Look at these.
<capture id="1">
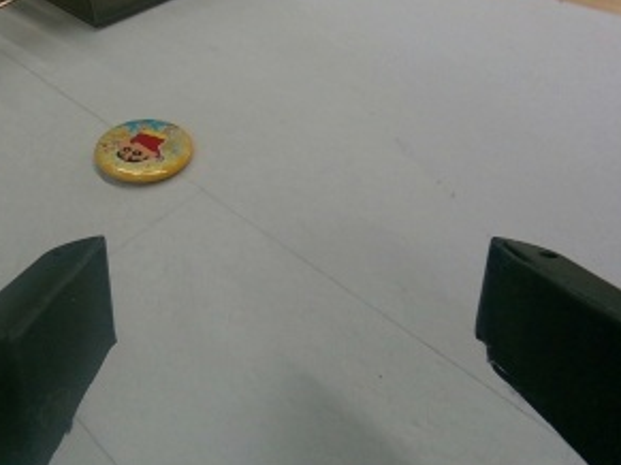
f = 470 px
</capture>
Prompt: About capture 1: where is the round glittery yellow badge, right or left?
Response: left

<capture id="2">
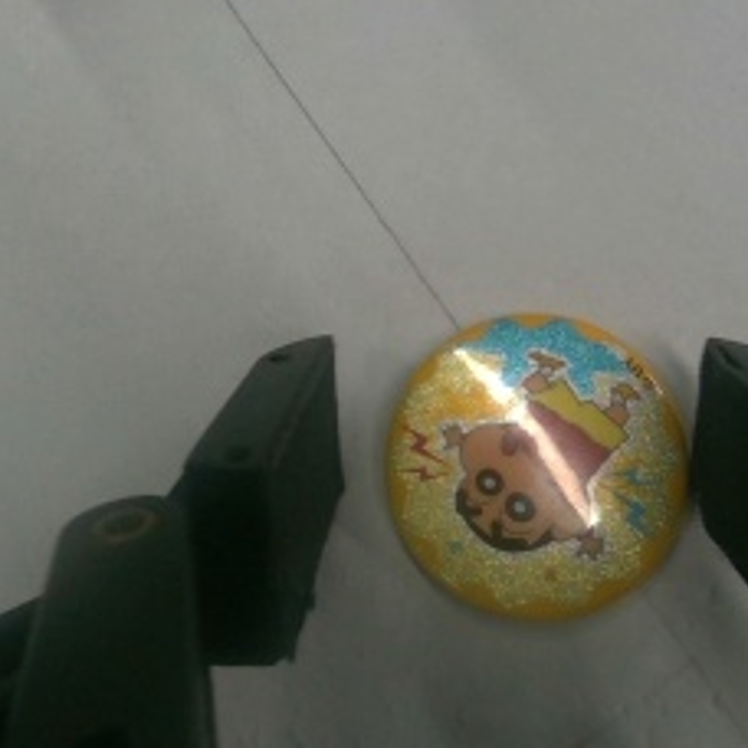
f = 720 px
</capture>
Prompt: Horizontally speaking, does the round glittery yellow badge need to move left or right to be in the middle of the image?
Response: left

